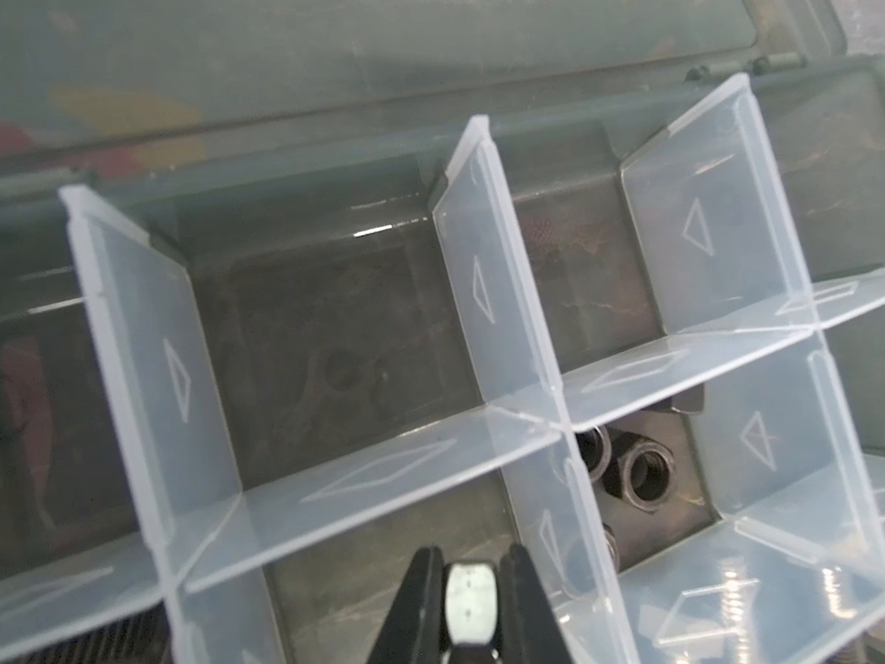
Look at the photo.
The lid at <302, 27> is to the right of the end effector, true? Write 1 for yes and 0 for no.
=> 0
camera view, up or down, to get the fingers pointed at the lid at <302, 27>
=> up
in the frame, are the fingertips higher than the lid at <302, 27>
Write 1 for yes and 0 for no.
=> 0
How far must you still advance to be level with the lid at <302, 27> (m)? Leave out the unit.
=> 0.104
